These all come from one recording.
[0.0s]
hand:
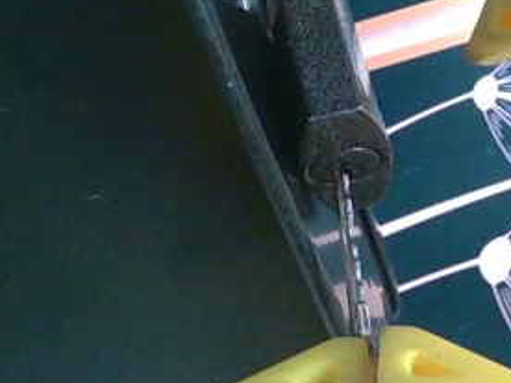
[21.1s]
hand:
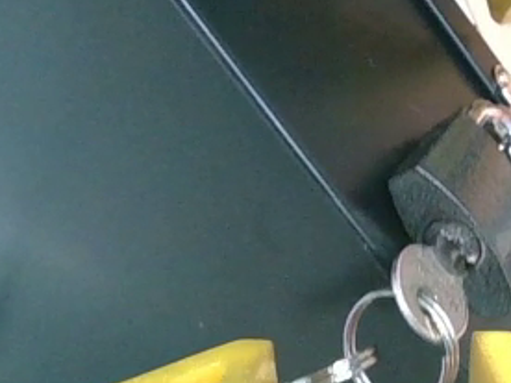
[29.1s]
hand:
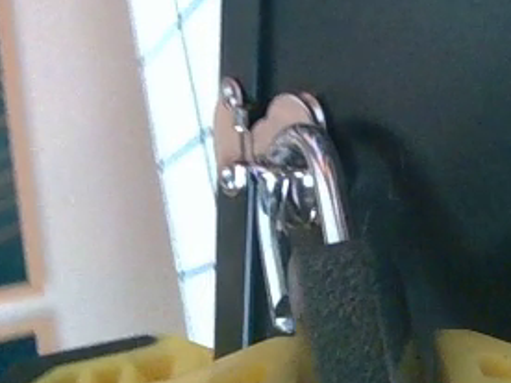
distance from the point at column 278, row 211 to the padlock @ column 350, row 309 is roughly 4.7 cm
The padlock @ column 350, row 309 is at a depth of 7.7 cm.
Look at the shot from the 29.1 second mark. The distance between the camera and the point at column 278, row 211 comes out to 12.2 cm.
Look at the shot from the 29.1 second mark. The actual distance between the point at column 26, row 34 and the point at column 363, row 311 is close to 72.4 cm.
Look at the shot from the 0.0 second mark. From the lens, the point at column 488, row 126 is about 61.6 cm away.
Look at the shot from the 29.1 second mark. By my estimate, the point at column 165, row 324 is 71.9 cm from the camera.
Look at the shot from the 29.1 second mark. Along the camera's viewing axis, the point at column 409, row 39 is 10.3 cm out.
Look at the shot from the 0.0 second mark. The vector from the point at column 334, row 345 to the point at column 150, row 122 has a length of 3.7 cm.
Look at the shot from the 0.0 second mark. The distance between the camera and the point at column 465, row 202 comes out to 63.3 cm.
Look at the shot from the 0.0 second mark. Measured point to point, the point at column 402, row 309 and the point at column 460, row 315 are 5.2 cm apart.
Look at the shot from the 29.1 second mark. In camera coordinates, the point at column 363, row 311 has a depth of 7.6 cm.
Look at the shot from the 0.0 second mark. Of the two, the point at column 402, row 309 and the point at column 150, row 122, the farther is the point at column 402, row 309.
